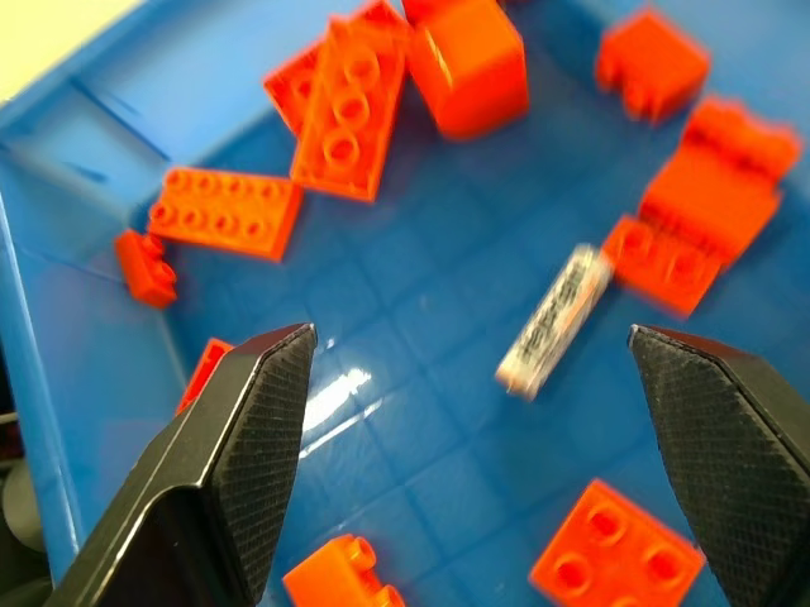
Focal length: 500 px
Q: What's your best estimate of how long the battery is in cm?
A: 5.1
Q: How wide is the battery, for grasping purposes in cm?
A: 1.4
Q: So how far away from us is the battery in this picture in cm?
A: 15.0
